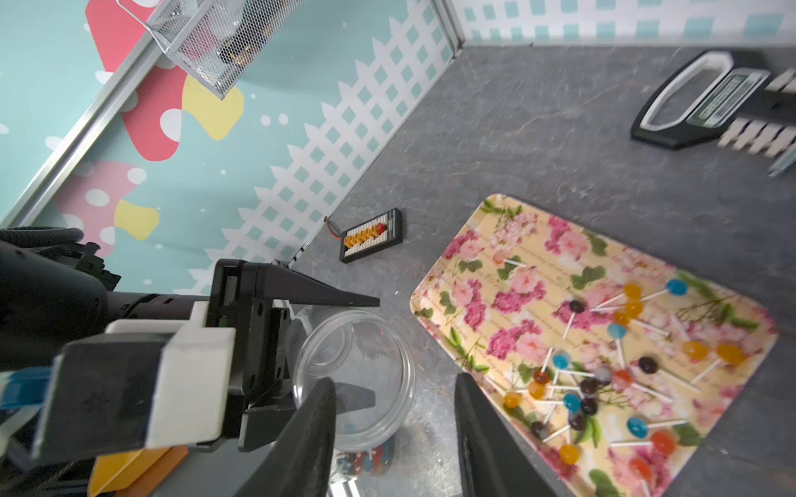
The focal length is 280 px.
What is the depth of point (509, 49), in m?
0.579
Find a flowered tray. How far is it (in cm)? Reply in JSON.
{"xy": [493, 309], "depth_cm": 36.1}
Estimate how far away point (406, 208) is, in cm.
54.7
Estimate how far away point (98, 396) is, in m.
0.081
